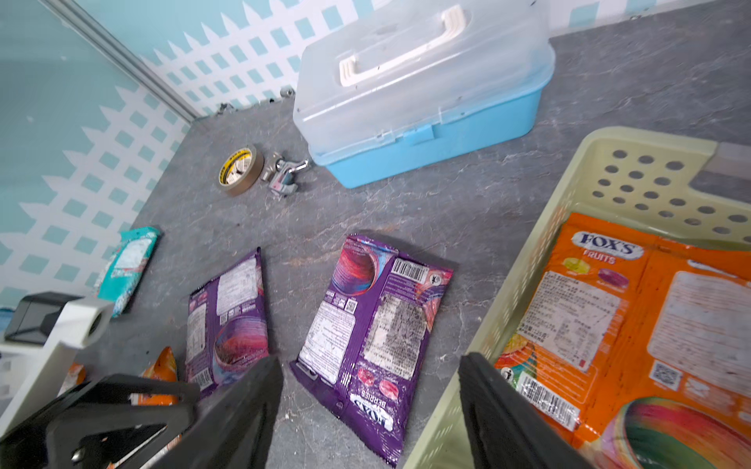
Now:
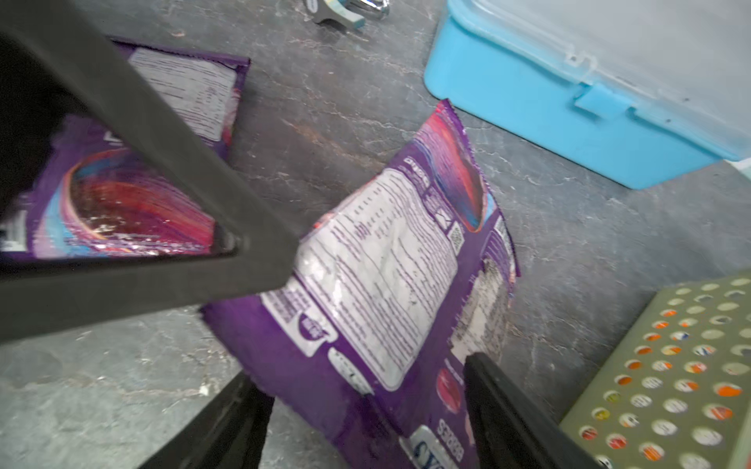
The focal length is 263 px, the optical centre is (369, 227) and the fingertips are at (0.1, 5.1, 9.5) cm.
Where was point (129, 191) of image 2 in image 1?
[232, 341]
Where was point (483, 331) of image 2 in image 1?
[385, 339]
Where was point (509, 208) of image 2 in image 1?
[419, 225]
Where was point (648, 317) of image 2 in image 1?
[550, 239]
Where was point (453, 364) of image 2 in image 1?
[366, 363]
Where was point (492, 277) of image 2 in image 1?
[389, 304]
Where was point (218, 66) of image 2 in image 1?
[247, 260]
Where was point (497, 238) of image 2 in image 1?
[393, 277]
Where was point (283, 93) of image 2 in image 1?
[280, 249]
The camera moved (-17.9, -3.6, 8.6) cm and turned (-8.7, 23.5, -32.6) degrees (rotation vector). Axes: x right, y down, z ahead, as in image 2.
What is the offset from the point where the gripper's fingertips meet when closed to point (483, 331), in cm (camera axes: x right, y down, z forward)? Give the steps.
Same point in image 1: (385, 339)
Lens distortion: small
Without the rotation = (385, 339) rotated by (8.7, -23.5, 32.6) degrees = (224, 264)
Parallax in x = 224 - 483 = -259 px
Pixels from centre = 224 - 369 = -145 px
Depth = (focal length * move right - pixels from centre * move ahead) / parallax = (263 * (-17.9) - (-145) * 8.6) / (-259) = (-4707.7 - (-1247)) / (-259) = -3460.7 / (-259) = 13.4 cm
Right of the camera: about 5.8 cm
Down from the camera: about 5.0 cm
Offset = (right, down, depth) - fingertips = (5.8, 5.0, 13.4) - (0.1, 5.1, 9.5) = (5.7, -0.1, 3.9) cm
Would closing now pinch that exact spot? no
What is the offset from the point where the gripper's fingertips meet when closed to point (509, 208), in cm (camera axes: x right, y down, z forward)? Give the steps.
Same point in image 1: (419, 225)
Lens distortion: small
Without the rotation = (419, 225) rotated by (8.7, -23.5, 32.6) degrees = (320, 183)
Parallax in x = 320 - 509 = -189 px
Pixels from centre = 320 - 369 = -49 px
Depth = (focal length * move right - pixels from centre * move ahead) / parallax = (263 * (-17.9) - (-49) * 8.6) / (-189) = (-4707.7 - (-421.4)) / (-189) = -4286.3 / (-189) = 22.7 cm
Right of the camera = (x - centre x) * depth / focal length = (509 - 369) * 22.7 / 263 = 12.1 cm
Down from the camera = (y - centre y) * depth / focal length = (208 - 227) * 22.7 / 263 = -1.6 cm
Offset = (right, down, depth) - fingertips = (12.1, -1.6, 22.7) - (0.1, 5.1, 9.5) = (12.0, -6.7, 13.2) cm
Would closing now pinch that exact spot? no
